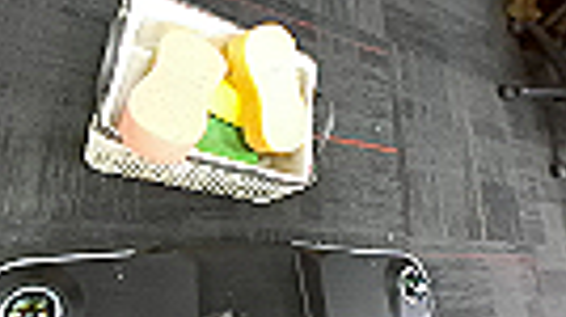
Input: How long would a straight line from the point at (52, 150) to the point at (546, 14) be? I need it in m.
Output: 1.941 m
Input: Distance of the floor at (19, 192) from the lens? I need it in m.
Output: 0.623 m
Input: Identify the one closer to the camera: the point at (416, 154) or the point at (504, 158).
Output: the point at (416, 154)
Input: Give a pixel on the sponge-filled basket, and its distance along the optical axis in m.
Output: (204, 99), 0.595 m
